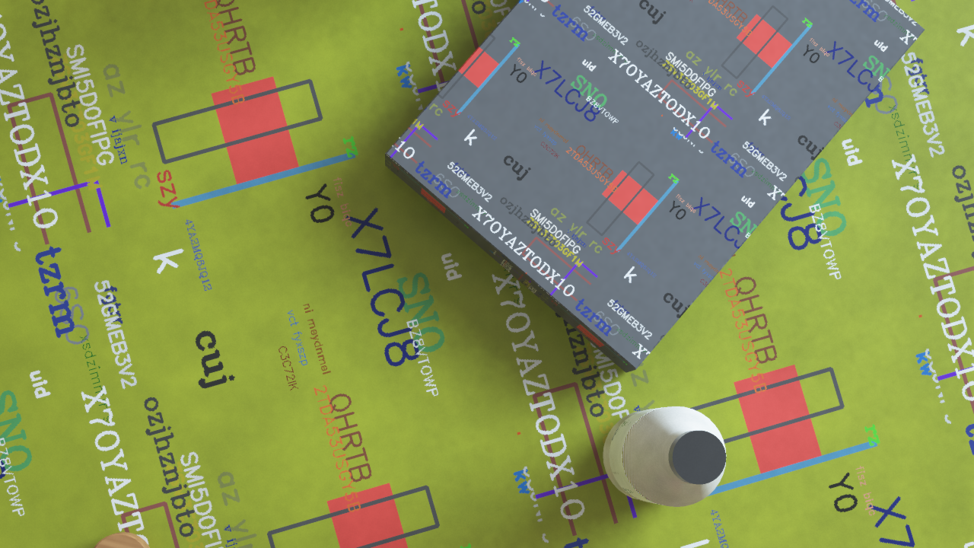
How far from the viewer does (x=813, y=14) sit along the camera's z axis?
1388mm

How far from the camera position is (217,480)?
140.3cm

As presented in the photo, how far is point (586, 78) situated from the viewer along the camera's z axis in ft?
4.52

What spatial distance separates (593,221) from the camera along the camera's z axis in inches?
53.93

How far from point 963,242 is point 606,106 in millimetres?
266

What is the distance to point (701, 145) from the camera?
1377 millimetres

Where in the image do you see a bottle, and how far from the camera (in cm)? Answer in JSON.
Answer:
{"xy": [665, 456], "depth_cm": 121.7}

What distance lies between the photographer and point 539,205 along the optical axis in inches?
53.90

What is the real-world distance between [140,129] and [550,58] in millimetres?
277

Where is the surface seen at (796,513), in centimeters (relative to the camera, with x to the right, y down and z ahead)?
(20.5, 15.9, 141.9)

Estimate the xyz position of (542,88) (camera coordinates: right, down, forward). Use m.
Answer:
(0.036, -0.119, 1.375)

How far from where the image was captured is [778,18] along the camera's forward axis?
1.39m

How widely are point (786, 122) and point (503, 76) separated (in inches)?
7.28

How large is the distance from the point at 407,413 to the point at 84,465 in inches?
8.42

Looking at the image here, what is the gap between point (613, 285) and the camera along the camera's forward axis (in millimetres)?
1367
